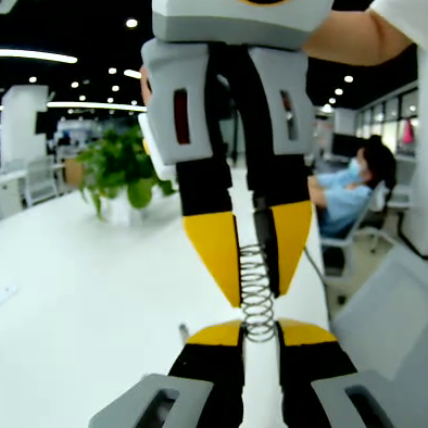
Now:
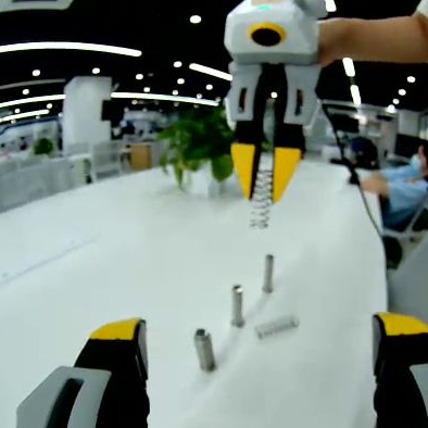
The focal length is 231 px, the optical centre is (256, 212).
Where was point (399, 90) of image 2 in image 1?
[336, 90]
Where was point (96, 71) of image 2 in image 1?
[33, 79]
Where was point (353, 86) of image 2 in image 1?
hidden
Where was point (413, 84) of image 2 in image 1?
[350, 83]
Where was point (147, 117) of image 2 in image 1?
[82, 127]
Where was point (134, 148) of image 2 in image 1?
[68, 162]
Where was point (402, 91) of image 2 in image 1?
[339, 91]
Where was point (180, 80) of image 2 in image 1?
[115, 88]
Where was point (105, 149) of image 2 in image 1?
[40, 165]
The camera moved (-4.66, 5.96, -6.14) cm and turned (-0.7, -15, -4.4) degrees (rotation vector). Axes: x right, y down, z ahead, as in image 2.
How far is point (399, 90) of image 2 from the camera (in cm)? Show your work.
Match in image 1: (336, 90)
Lens distortion: too large to triangulate
Estimated depth ≈ 456.2 cm
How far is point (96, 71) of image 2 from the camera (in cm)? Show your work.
Match in image 1: (33, 79)
Lens distortion: too large to triangulate
Estimated depth ≈ 367.5 cm
